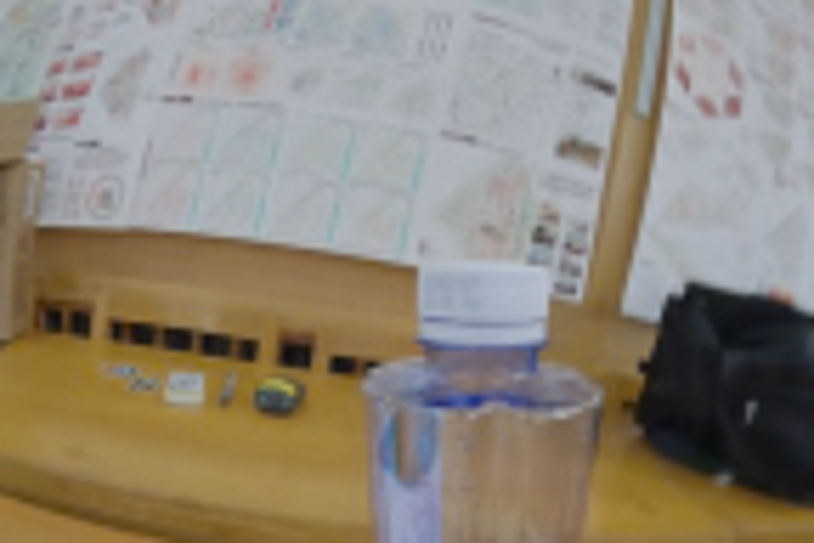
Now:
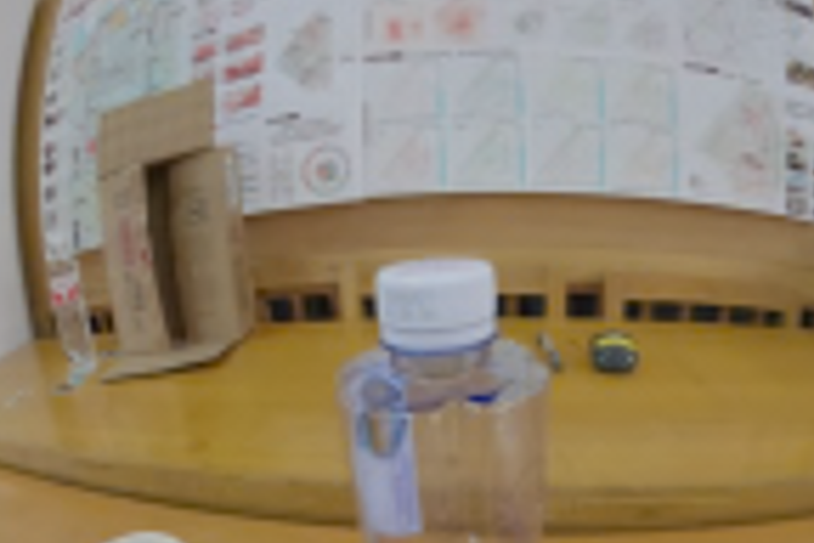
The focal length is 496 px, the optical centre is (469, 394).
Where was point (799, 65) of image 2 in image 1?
[575, 140]
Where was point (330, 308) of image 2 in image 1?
[88, 325]
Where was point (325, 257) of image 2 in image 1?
[92, 277]
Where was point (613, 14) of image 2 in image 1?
[386, 78]
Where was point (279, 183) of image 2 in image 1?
[70, 203]
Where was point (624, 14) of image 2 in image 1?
[397, 79]
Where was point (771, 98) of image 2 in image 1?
[530, 172]
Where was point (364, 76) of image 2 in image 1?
[156, 114]
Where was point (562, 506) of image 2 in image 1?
[151, 509]
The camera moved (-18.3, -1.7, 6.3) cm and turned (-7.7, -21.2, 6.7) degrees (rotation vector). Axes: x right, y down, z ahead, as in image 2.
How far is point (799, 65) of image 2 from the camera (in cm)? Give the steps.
In image 1: (575, 140)
Lens distortion: too large to triangulate
Depth: about 56.3 cm
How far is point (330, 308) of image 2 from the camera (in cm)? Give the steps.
In image 1: (88, 325)
Lens distortion: too large to triangulate
Depth: about 83.1 cm
